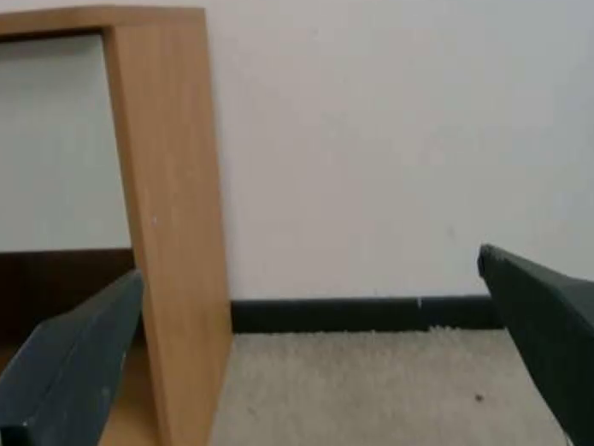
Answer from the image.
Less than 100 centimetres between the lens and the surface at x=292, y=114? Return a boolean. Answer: True
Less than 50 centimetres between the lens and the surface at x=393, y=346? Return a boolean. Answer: False
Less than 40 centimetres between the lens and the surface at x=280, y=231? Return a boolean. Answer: False
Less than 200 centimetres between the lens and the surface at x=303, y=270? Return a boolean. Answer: True
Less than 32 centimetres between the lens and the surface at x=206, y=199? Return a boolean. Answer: False
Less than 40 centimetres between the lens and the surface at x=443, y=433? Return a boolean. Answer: False
